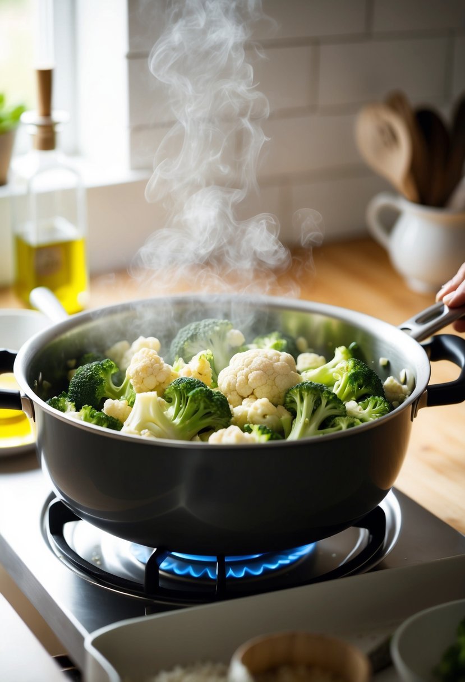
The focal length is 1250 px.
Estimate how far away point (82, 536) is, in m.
0.912
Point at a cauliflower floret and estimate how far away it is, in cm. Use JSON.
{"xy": [258, 376], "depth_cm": 86.4}
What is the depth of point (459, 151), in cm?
133.4
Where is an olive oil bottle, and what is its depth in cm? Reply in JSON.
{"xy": [50, 212], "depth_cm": 129.4}
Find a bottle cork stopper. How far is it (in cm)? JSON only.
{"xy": [44, 111], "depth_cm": 118.0}
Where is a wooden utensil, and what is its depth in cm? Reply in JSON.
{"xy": [416, 141], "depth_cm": 130.8}
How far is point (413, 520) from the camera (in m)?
0.929
